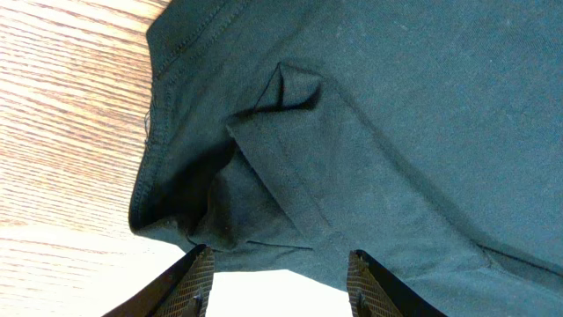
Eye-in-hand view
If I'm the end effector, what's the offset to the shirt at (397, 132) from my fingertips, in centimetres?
6.8 centimetres to the right / 1.2 centimetres up / 8.8 centimetres forward.
